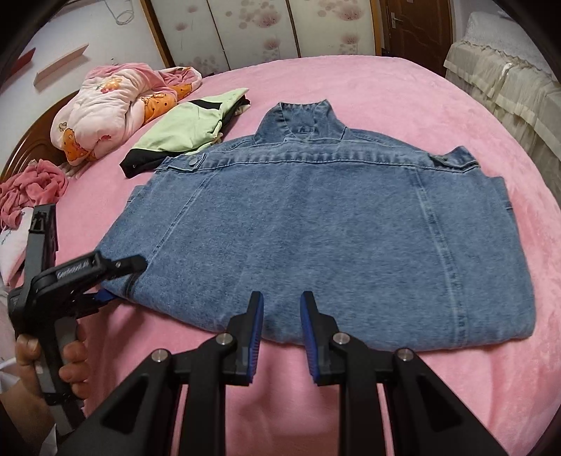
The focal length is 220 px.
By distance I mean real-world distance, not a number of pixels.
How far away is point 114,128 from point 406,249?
99.0cm

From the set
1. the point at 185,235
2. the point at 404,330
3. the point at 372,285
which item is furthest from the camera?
the point at 185,235

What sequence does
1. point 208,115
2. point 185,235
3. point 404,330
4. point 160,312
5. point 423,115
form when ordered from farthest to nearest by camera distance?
1. point 208,115
2. point 423,115
3. point 185,235
4. point 160,312
5. point 404,330

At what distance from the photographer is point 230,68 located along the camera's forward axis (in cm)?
155.9

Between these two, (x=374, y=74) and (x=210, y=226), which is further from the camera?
(x=374, y=74)

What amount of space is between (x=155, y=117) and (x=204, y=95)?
10.07 inches

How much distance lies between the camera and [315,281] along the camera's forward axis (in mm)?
168

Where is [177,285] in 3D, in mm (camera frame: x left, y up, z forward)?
(98, -41, 185)

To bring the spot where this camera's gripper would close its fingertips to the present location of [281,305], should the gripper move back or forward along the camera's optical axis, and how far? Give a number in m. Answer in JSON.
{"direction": "forward", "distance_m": 0.028}

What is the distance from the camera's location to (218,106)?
414 millimetres

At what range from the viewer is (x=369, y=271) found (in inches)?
6.60

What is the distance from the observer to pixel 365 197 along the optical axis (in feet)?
0.716

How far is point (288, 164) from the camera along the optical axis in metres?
0.266

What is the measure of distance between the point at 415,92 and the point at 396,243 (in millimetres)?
551

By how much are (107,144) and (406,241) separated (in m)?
1.011

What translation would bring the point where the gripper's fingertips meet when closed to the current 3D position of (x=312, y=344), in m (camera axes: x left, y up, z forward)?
(-0.012, -0.005, -0.050)

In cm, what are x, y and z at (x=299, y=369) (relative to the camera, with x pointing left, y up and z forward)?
(-1.4, -9.4, 13.9)

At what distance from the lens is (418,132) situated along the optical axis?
0.279 metres

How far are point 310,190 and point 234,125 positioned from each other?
29.5 centimetres

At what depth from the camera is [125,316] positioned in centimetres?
19.3

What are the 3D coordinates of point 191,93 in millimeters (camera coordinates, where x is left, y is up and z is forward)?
(504, 848, 930)

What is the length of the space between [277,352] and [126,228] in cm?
27.6

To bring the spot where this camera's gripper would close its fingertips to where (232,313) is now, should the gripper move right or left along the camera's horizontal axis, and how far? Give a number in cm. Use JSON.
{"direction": "left", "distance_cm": 3.9}

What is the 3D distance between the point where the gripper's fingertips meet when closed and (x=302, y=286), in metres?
0.040

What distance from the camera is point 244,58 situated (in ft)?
4.790

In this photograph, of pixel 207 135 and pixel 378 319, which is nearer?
pixel 378 319

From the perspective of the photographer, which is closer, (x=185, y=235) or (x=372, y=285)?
(x=372, y=285)
